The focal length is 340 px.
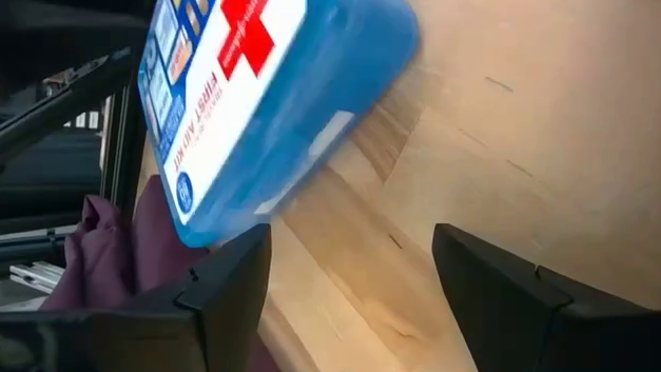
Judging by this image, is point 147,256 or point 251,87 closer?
point 251,87

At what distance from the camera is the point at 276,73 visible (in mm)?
104

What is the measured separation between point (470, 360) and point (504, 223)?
0.152 ft

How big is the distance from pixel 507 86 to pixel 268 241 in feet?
0.273

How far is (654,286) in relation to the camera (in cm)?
7.8

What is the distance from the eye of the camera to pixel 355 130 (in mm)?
143

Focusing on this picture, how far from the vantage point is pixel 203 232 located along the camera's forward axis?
159 mm

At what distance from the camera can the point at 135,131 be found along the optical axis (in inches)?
13.66

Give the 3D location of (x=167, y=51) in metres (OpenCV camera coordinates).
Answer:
(-0.080, -0.066, 0.166)

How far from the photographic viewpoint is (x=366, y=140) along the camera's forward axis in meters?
0.139

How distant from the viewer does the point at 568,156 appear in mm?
89

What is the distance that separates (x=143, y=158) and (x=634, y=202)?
387 mm

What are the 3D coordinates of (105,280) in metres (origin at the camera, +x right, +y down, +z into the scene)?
(-0.150, 0.063, 0.225)

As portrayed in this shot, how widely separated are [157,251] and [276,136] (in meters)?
0.158

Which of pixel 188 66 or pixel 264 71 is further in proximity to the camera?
pixel 188 66

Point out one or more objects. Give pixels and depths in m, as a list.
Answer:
- pouch (155, 247): 0.233 m

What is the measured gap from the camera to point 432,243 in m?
0.110

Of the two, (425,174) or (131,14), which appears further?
(131,14)
